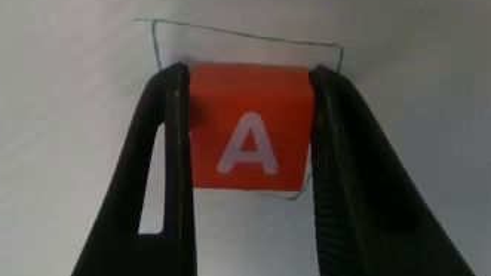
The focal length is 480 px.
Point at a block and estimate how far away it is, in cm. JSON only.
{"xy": [251, 100], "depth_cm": 11.2}
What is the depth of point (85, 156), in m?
0.140
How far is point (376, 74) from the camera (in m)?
0.121
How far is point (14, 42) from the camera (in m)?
0.125
